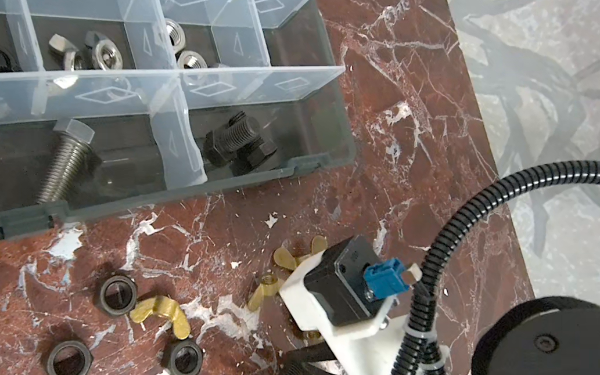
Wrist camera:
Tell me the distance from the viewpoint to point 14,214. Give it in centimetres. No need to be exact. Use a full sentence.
The image puts point 14,214 at a depth of 16 centimeters.

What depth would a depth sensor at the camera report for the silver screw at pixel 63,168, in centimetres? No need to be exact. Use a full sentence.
From where the picture was taken, the silver screw at pixel 63,168 is about 21 centimeters away.

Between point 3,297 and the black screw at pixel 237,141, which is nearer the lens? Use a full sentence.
Looking at the black screw at pixel 237,141 and point 3,297, what sits nearer the lens is point 3,297.

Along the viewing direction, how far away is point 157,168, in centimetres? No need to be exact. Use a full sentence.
Seen from the camera, point 157,168 lies at a depth of 27 centimeters.

